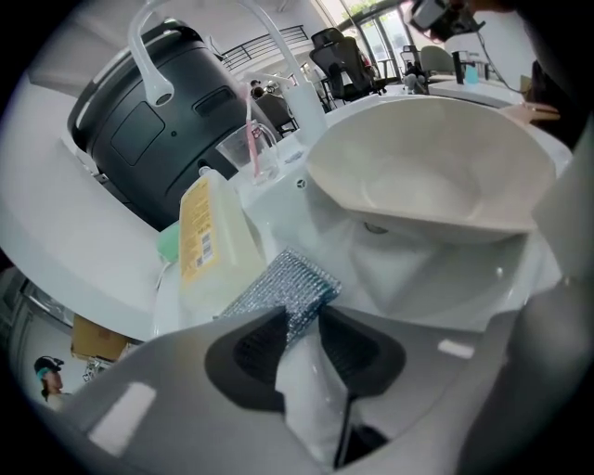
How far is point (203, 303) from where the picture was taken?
around 0.125 meters

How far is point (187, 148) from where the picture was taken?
around 0.294 meters

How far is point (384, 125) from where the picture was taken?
around 0.199 meters

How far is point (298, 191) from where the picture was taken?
around 0.248 meters

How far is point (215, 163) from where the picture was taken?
around 0.359 meters

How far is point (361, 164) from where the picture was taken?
around 0.221 meters

